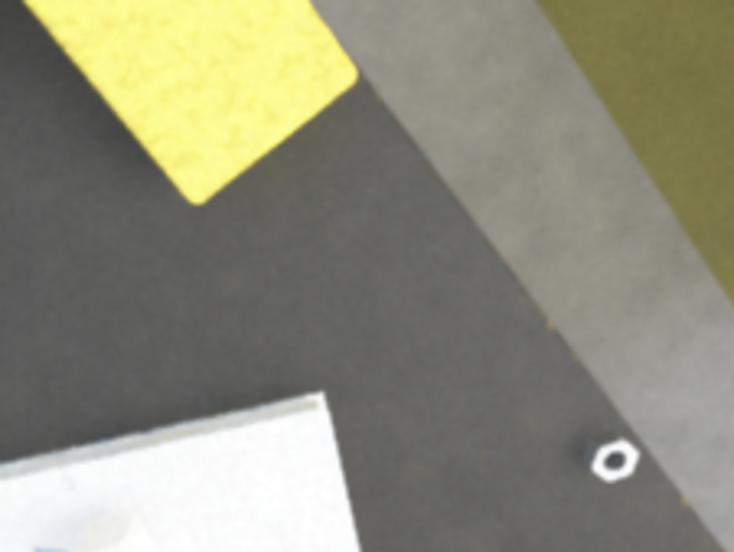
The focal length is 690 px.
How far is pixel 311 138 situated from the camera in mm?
241

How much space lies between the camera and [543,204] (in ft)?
3.329

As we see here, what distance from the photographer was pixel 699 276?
1102mm

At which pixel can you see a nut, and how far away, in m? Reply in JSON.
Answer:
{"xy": [614, 462], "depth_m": 0.308}

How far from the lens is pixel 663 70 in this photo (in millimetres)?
792

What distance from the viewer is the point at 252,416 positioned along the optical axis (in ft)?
0.873

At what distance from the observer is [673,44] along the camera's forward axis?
0.741 meters
